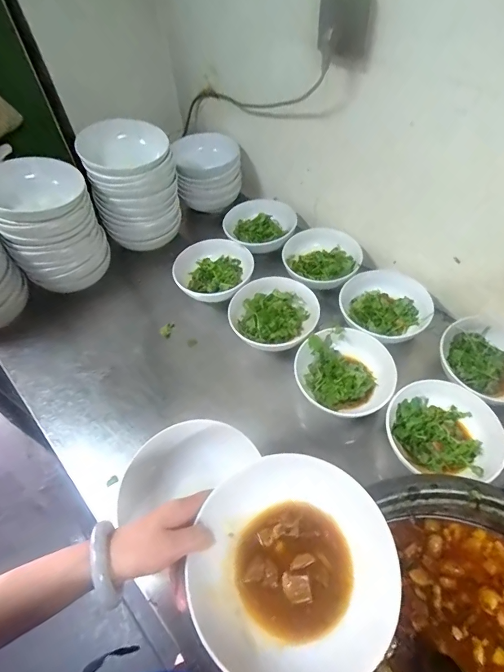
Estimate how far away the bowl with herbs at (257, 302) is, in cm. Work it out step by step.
Edges: (227, 314), (320, 314)
Real span ≈ 19.7 cm
Span in the image = 320 − 227 = 93 px
Focal length ≈ 380 px
Depth = focal length × real span / span in the image = 380 × 19.7 / 93 = 80.5 cm
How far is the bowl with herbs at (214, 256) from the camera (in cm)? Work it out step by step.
Edges: (172, 270), (253, 270)
Real span ≈ 18.9 cm
Span in the image = 253 − 172 = 81 px
Depth = focal length × real span / span in the image = 380 × 18.9 / 81 = 88.7 cm
